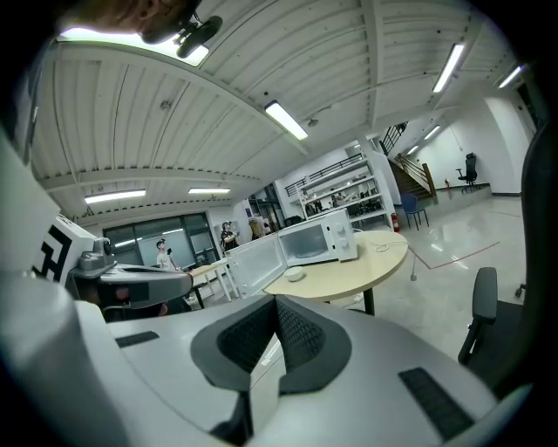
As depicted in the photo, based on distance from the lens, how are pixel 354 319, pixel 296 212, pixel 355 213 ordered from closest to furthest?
pixel 354 319 → pixel 355 213 → pixel 296 212

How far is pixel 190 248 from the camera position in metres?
4.105

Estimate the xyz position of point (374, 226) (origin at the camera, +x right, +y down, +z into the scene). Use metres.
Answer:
(2.689, -0.105, 3.181)

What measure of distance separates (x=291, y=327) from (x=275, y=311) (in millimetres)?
22

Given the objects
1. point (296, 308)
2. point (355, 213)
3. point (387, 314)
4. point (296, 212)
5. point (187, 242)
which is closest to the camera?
point (296, 308)

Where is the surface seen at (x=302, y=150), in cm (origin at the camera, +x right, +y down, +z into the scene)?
(66.1, -210.6, 316.0)

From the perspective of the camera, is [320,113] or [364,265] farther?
[320,113]

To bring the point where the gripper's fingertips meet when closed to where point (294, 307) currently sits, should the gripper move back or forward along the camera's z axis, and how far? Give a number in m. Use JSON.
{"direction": "back", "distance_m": 0.022}

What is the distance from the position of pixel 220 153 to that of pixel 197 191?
111.5 cm

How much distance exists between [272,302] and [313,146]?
4.179 metres

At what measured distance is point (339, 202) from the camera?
3.353 m

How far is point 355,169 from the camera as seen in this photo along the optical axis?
9.843ft

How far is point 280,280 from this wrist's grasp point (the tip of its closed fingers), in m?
0.649

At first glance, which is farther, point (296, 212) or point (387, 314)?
point (296, 212)

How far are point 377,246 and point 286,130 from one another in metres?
2.569

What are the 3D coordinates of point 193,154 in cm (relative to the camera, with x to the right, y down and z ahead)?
(-160.5, -147.4, 210.8)

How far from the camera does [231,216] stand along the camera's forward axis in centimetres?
516.7

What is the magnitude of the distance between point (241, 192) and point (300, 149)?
108.27 inches

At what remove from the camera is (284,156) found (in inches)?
138.24

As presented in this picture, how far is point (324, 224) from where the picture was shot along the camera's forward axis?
679mm

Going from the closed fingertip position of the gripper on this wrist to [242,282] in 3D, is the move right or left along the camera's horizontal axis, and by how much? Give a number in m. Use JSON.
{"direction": "left", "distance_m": 0.153}

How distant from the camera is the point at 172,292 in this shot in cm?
11.8

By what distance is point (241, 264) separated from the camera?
1.981 feet

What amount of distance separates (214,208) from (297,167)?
3384 mm

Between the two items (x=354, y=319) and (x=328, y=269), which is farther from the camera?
(x=328, y=269)

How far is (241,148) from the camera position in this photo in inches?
100.82

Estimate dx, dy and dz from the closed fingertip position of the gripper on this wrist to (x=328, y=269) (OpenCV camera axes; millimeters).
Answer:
(266, 144, 525)
